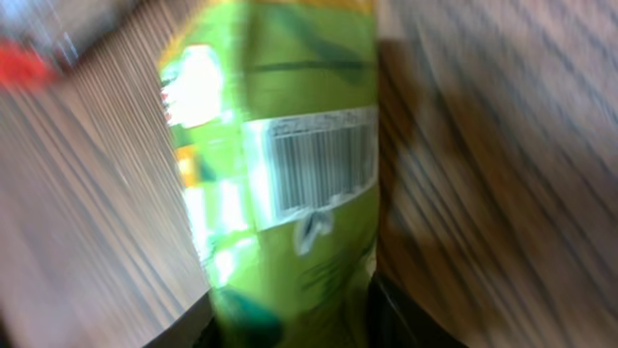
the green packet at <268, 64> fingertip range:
0.07 meters
